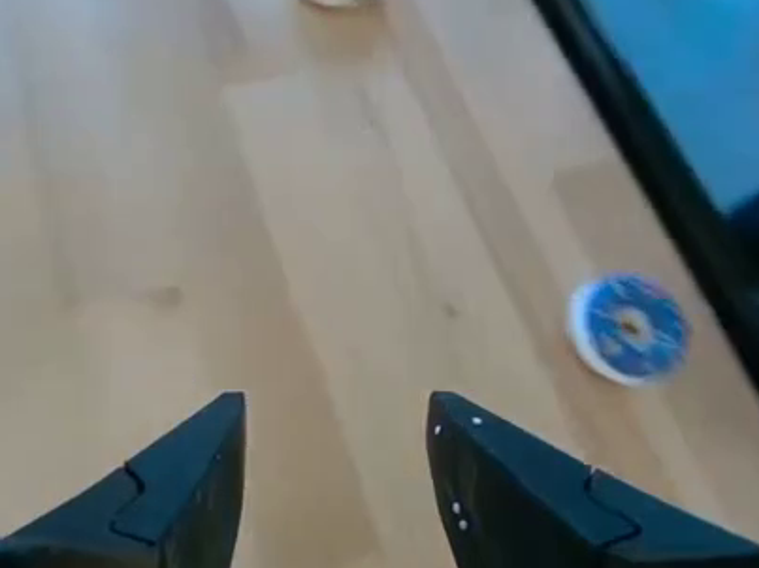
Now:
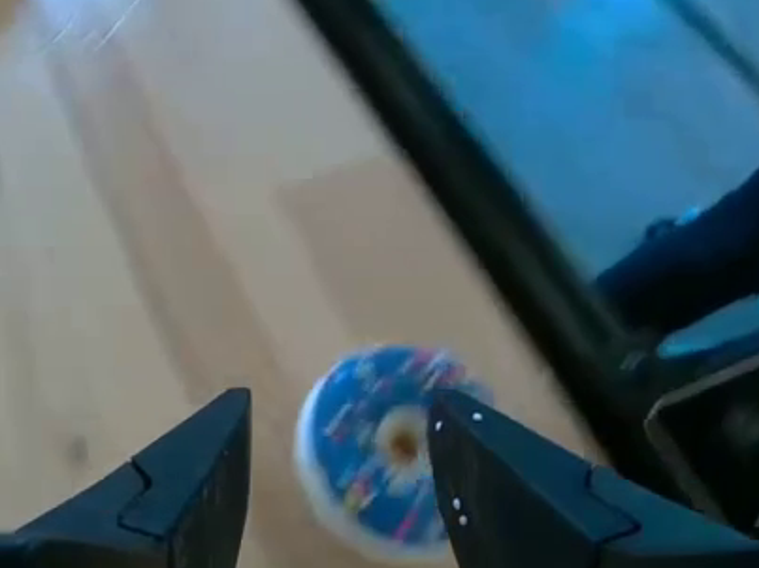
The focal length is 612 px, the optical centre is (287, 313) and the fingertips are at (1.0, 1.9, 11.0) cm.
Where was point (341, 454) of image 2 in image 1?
[598, 326]
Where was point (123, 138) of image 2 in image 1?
[457, 132]
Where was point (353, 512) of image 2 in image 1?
[604, 356]
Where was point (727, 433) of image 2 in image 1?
out of view
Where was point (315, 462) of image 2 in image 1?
[584, 327]
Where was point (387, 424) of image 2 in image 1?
[620, 315]
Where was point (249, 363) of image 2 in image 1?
[535, 272]
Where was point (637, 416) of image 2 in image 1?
out of view
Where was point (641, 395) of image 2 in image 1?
out of view
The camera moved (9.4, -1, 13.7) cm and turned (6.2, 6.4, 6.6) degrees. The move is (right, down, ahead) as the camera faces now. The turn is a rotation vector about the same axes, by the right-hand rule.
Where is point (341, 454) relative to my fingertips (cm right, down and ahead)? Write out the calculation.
In image 1: (598, 326)
Lens distortion: small
Corrected for the turn = (598, 326) rotated by (-6.2, -6.4, -6.6) degrees = (521, 360)
Parallax in x = 521 - 341 = 180 px
Pixels from centre = 521 - 287 = 234 px
Depth = (focal length * move right - pixels from centre * move ahead) / parallax = (612 * 9.4 - 234 * 13.7) / 180 = (5752.8 - 3205.8) / 180 = 2547 / 180 = 14.2 cm
Right of the camera = (x - centre x) * depth / focal length = (341 - 287) * 14.2 / 612 = 1.3 cm
Down from the camera = (y - centre y) * depth / focal length = (454 - 313) * 14.2 / 612 = 3.3 cm
Offset = (right, down, depth) - fingertips = (1.3, 3.3, 14.2) - (1.0, 1.9, 11.0) = (0.3, 1.4, 3.2) cm
If I closed now, would that point be between the fingertips? no
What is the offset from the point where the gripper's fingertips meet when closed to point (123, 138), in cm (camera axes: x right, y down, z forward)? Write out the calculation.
In image 1: (457, 132)
Lens distortion: small
Corrected for the turn = (457, 132) rotated by (-6.2, -6.4, -6.6) degrees = (365, 192)
Parallax in x = 365 - 123 = 242 px
Pixels from centre = 365 - 287 = 78 px
Depth = (focal length * move right - pixels from centre * move ahead) / parallax = (612 * 9.4 - 78 * 13.7) / 242 = (5752.8 - 1068.6) / 242 = 4684.2 / 242 = 19.4 cm
Right of the camera = (x - centre x) * depth / focal length = (123 - 287) * 19.4 / 612 = -5.2 cm
Down from the camera = (y - centre y) * depth / focal length = (138 - 313) * 19.4 / 612 = -5.5 cm
Offset = (right, down, depth) - fingertips = (-5.2, -5.5, 19.4) - (1.0, 1.9, 11.0) = (-6.2, -7.4, 8.4) cm
If I closed now, would that point be between the fingertips? no
